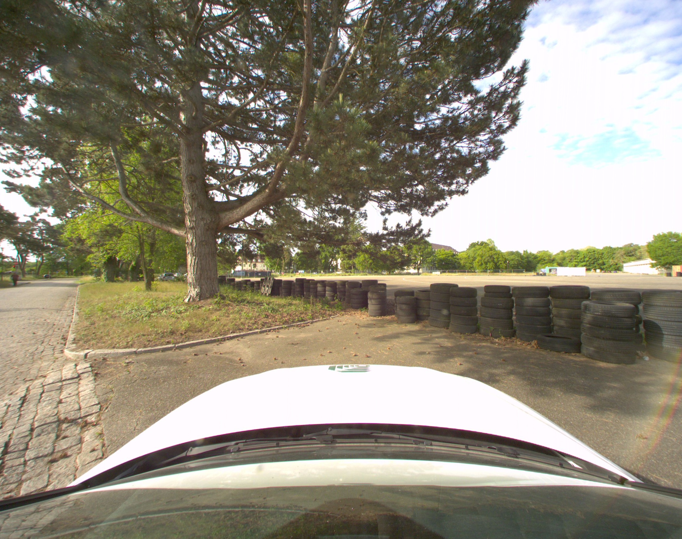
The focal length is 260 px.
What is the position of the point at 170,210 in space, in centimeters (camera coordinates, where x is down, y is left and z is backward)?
(-295, 907, -1322)

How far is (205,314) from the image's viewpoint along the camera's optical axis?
716cm

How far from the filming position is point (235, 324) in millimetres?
6446

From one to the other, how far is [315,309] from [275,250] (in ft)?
25.8

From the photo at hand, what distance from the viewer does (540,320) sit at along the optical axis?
17.3 ft

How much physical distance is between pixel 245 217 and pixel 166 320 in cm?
416

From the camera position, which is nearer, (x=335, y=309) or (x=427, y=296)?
(x=427, y=296)

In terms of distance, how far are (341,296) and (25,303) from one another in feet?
57.9

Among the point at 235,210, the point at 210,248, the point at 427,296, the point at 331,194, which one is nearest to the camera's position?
the point at 331,194

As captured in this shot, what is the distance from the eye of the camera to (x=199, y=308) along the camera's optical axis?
7.85 m

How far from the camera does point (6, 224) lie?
194 ft

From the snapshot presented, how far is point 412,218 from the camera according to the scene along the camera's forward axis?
1112 centimetres

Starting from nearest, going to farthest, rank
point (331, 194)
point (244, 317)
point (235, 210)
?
point (331, 194), point (244, 317), point (235, 210)

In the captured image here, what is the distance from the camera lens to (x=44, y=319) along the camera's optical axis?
359 inches

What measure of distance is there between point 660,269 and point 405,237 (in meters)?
117

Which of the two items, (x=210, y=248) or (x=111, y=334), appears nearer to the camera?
(x=111, y=334)

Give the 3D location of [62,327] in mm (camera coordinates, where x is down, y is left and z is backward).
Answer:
(1782, 8572, -7725)

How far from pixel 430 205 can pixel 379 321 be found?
426cm

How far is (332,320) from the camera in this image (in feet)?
25.9

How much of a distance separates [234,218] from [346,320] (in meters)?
5.28

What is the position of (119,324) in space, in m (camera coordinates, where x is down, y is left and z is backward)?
(1.36, 5.54, -6.25)

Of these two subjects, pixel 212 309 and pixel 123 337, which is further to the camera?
pixel 212 309

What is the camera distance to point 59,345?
17.9 feet
